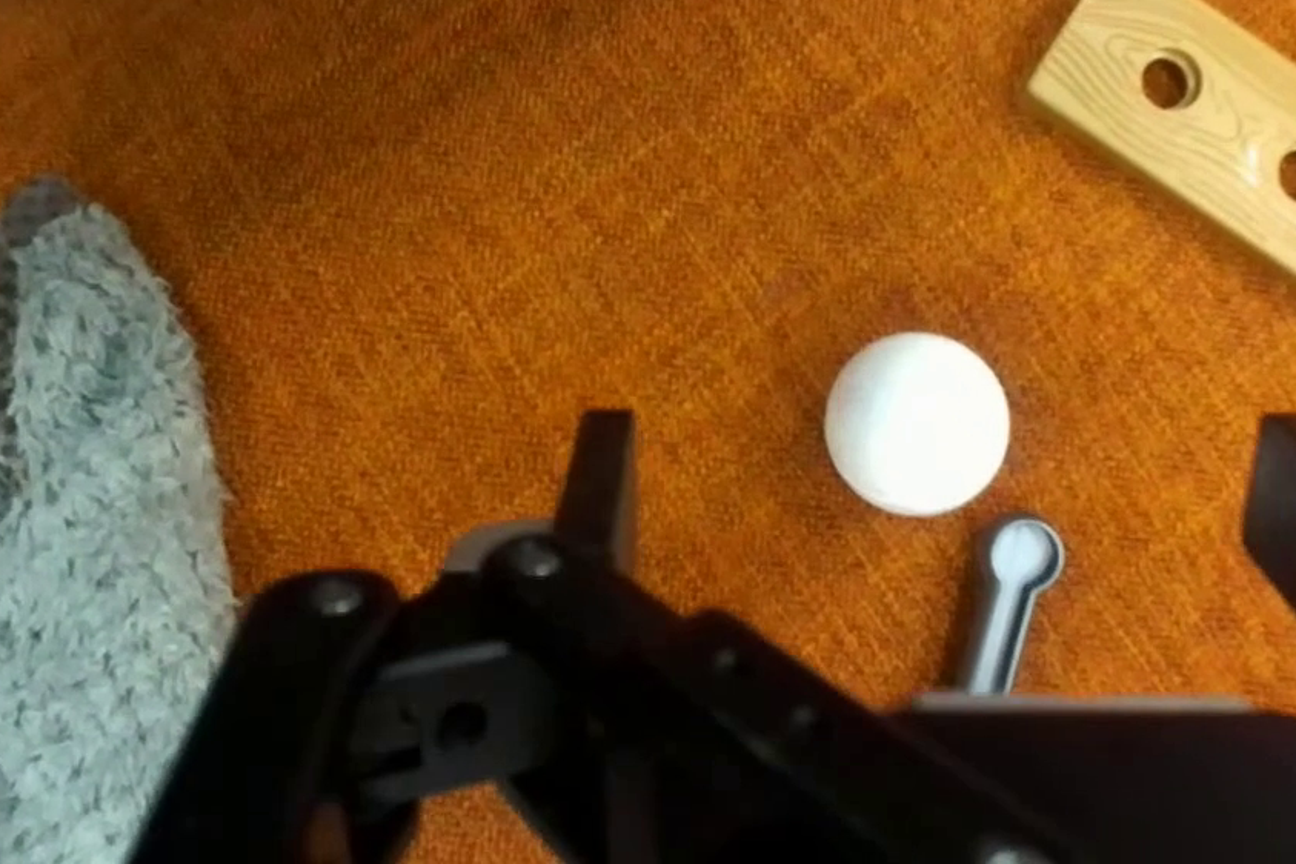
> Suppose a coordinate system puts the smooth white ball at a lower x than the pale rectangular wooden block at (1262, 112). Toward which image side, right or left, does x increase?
right
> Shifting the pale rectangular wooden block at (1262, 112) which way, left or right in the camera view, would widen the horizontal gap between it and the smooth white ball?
right
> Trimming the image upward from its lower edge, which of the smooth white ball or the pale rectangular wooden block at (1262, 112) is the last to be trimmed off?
the pale rectangular wooden block
